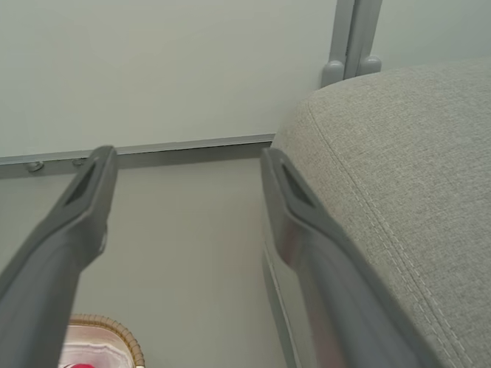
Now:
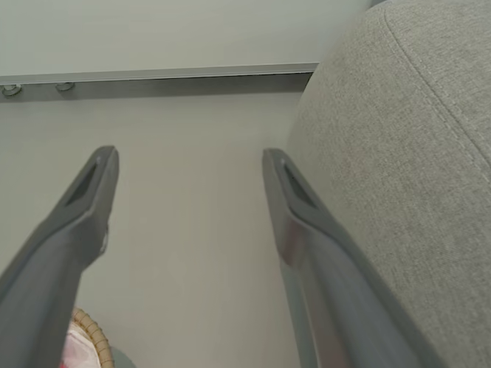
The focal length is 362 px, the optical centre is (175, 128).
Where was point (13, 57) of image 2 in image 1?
[41, 138]
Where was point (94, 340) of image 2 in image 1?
[126, 340]
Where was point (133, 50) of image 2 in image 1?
[138, 129]
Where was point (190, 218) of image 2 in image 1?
[191, 264]
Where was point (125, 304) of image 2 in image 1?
[141, 337]
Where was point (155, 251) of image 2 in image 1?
[164, 292]
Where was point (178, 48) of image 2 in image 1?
[174, 126]
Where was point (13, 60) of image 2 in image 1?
[41, 141]
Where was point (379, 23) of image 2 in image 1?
[303, 108]
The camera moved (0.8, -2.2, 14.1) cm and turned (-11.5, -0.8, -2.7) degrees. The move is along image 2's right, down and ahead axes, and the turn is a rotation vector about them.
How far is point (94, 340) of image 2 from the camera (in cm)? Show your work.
In image 1: (126, 340)
Lens distortion: small
With the camera's turn undone = (126, 340) rotated by (11.5, 0.8, 2.7) degrees = (128, 249)
Disparity in y = 249 - 340 = -91 px
Pixels from centre = 249 - 128 = 121 px
Depth = (focal length * move down - pixels from centre * move ahead) / disparity = (362 * (-2.2) - 121 * 14.1) / (-91) = (-796.4 - 1706.1) / (-91) = -2502.5 / (-91) = 27.5 cm
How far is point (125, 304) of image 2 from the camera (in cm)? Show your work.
In image 1: (141, 337)
Lens distortion: small
With the camera's turn undone = (141, 337) rotated by (11.5, 0.8, 2.7) degrees = (141, 247)
Disparity in y = 247 - 304 = -57 px
Pixels from centre = 247 - 128 = 119 px
Depth = (focal length * move down - pixels from centre * move ahead) / disparity = (362 * (-2.2) - 119 * 14.1) / (-57) = (-796.4 - 1677.9) / (-57) = -2474.3 / (-57) = 43.4 cm
